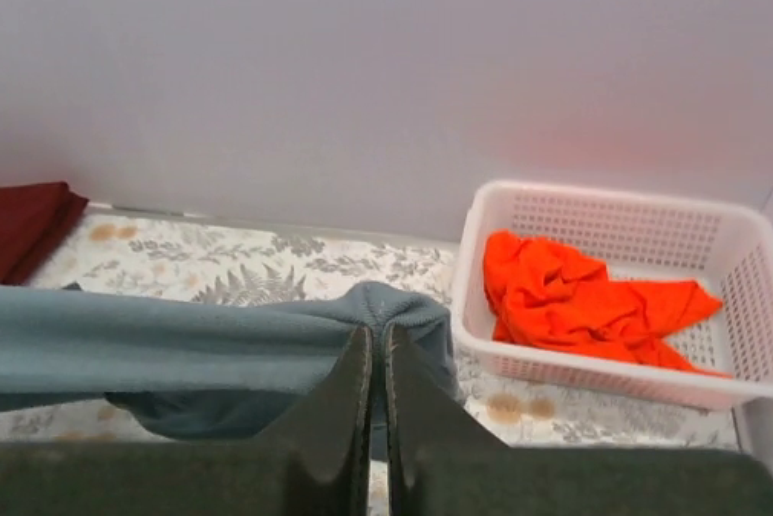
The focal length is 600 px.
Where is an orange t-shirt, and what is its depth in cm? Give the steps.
Position in the image: (577, 299)
Edges: (484, 281), (697, 324)
Span in pixels = √((697 - 484)² + (324 - 281)²) = 217 px
True span ≈ 25.9 cm
Distance from the camera = focal length × true span / span in pixels = 600 × 25.9 / 217 = 71.6 cm
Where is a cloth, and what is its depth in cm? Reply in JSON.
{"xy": [127, 343], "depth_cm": 15.7}
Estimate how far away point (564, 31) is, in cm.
62.3
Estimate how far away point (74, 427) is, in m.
0.689
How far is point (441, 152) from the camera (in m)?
0.764
